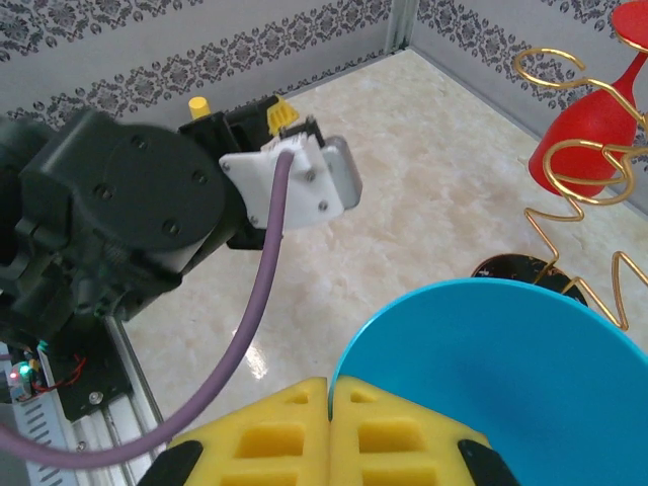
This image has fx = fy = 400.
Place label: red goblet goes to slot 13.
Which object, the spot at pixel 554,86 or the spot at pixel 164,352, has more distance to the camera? spot at pixel 164,352
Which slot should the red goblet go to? The red goblet should go to slot 13.
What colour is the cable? Purple
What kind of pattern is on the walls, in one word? Damask
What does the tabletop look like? Glossy beige marble-like surface
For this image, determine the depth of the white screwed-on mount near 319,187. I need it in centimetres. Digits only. 23.5
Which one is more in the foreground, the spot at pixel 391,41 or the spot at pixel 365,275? spot at pixel 365,275
